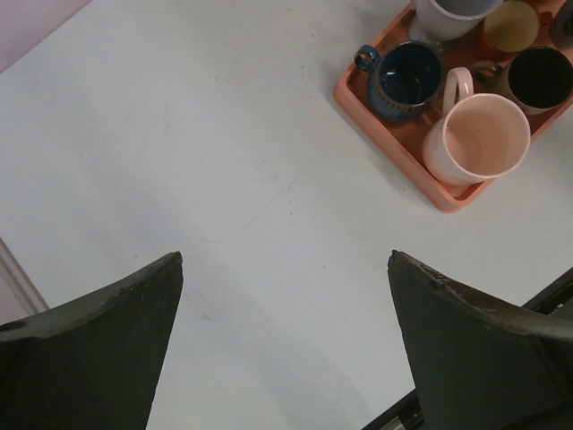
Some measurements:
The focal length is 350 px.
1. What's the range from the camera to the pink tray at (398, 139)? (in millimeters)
449 mm
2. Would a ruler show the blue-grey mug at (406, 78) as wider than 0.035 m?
yes
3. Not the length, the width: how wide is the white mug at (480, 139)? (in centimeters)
9.3 cm
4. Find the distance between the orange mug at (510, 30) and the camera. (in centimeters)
40.1 cm
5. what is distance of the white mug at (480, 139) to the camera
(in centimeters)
42.1 cm
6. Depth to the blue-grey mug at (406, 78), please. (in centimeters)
43.6 cm
